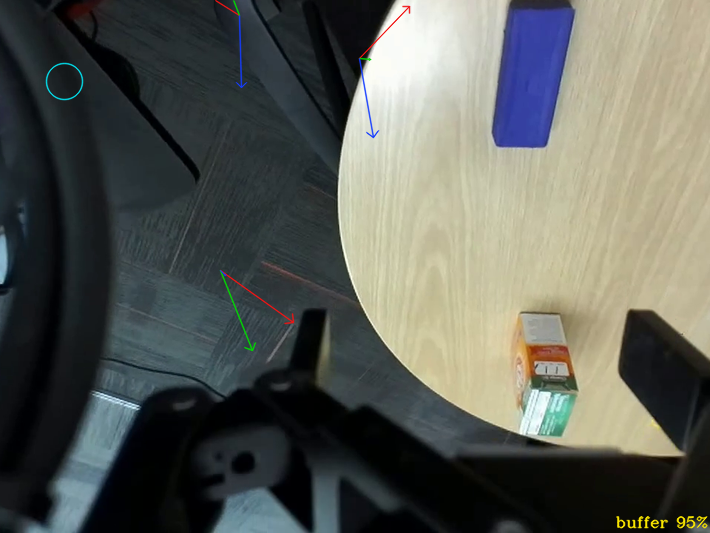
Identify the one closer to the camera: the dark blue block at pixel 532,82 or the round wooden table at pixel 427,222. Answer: The dark blue block
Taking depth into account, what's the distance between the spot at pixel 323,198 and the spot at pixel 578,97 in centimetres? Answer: Roughly 104.6 cm
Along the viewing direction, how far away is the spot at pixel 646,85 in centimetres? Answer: Roughly 49.1 cm
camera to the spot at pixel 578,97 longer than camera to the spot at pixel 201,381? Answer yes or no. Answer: No
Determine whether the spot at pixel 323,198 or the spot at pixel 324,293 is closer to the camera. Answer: The spot at pixel 323,198
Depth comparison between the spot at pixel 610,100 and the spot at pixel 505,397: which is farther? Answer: The spot at pixel 505,397
